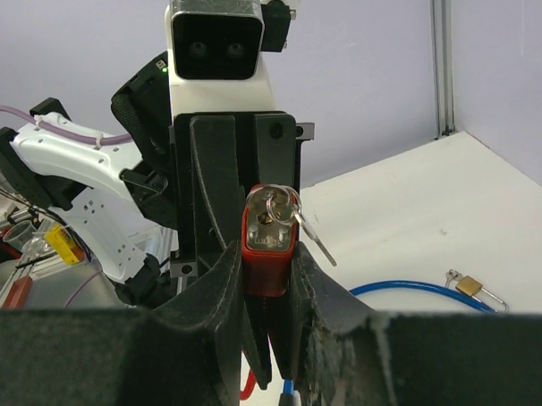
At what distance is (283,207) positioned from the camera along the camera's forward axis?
0.12m

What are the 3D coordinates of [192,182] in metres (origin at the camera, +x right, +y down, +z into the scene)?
(-0.040, -0.010, 0.179)

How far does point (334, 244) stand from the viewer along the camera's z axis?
714mm

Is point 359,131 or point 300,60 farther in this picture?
point 359,131

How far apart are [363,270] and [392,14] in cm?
54.4

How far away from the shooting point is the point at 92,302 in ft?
2.70

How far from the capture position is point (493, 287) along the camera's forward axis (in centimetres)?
53.9

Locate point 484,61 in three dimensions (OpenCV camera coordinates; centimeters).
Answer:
(41.9, -27.9, 68.3)

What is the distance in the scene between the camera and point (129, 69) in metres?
0.74

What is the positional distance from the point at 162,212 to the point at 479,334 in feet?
1.00

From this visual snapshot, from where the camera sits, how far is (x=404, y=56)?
80.1 cm

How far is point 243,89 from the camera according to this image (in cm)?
18.9

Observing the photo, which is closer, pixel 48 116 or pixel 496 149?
pixel 48 116

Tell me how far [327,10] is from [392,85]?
0.24 metres

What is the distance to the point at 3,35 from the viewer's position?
0.67 m

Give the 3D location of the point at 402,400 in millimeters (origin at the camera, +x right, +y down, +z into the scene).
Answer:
(11, 17, 29)

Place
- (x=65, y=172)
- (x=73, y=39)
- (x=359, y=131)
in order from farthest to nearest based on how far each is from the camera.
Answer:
(x=359, y=131)
(x=73, y=39)
(x=65, y=172)

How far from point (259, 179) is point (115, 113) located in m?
0.15

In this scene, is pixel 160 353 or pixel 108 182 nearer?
pixel 160 353

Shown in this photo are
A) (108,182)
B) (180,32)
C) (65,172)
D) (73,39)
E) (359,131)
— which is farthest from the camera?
(359,131)

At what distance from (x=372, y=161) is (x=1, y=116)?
867 mm

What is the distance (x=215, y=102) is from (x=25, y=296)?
1.01 meters

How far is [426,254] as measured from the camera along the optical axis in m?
0.62
